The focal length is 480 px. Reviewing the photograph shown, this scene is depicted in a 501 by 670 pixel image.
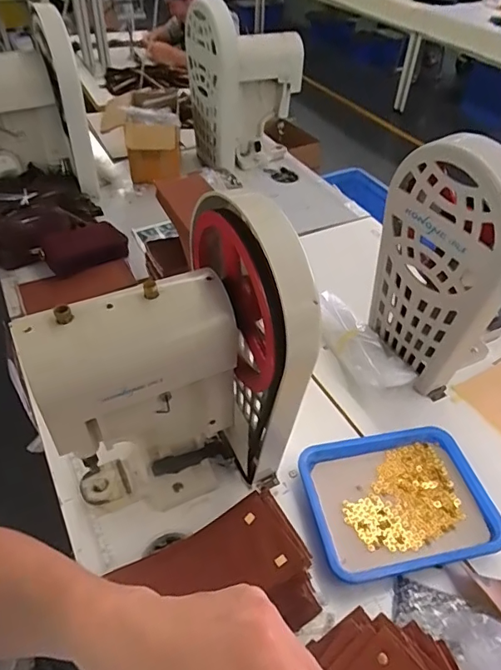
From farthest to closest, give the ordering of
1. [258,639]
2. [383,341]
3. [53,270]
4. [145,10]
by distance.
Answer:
[145,10], [53,270], [383,341], [258,639]

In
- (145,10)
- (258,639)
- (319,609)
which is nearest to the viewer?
(258,639)

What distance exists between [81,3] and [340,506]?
79.48 inches

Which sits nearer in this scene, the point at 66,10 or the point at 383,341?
the point at 383,341

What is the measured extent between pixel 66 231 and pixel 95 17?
4.490ft

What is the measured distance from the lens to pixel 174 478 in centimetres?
78.5

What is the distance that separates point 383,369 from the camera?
0.901 m

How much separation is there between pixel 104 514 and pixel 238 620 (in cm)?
57.8

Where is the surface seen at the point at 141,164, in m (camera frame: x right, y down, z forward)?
(-0.313, -0.487, 1.379)

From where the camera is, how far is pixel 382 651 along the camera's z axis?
518 millimetres

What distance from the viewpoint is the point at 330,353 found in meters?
1.010

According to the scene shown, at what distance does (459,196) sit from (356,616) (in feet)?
1.953

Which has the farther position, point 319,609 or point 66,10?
point 66,10

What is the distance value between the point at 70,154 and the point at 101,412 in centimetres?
101.1

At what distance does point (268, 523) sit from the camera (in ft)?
2.226

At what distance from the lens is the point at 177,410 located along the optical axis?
716 mm

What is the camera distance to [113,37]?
215.0cm

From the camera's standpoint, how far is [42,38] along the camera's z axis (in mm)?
1198

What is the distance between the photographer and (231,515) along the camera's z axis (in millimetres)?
696

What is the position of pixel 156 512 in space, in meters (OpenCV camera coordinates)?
(-0.149, 0.283, 0.767)

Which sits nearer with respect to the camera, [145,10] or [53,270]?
[53,270]

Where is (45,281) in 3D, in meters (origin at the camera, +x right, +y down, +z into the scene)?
(-0.479, -0.125, 1.127)

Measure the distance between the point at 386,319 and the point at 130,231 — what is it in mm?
710
